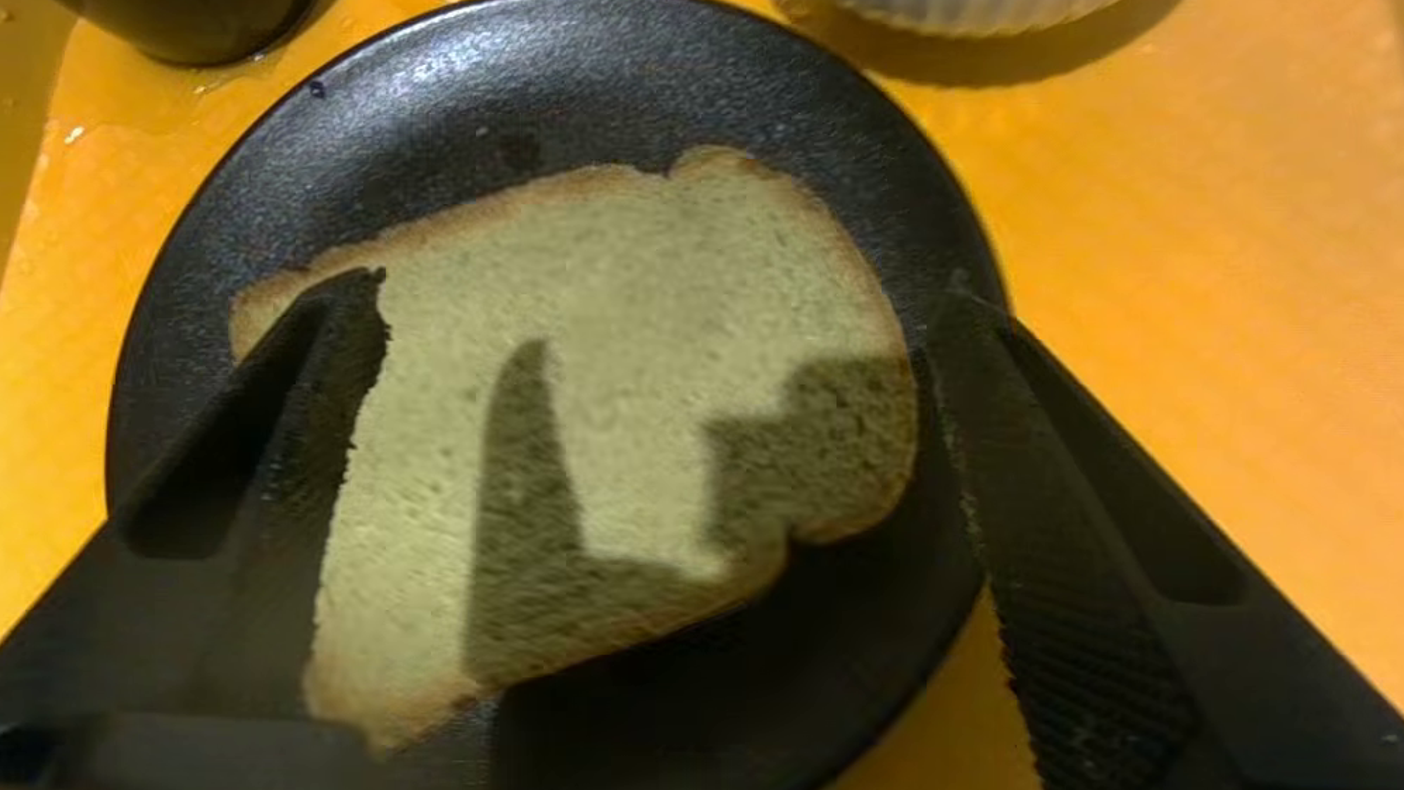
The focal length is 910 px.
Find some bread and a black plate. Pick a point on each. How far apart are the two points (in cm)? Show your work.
Bread: at (638, 416), depth ≈ 17.5 cm
Black plate: at (544, 80), depth ≈ 21.7 cm
Gap in the image plane ≈ 7.9 cm
Depth gap = 21.7 - 17.5 = 4.2 cm
Total distance = √(gap in the image plane² + depth gap²) = √(7.9² + 4.2²) = 8.9 cm
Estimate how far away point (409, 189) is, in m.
0.216
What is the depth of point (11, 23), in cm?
26.3
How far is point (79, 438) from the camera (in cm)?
22.9
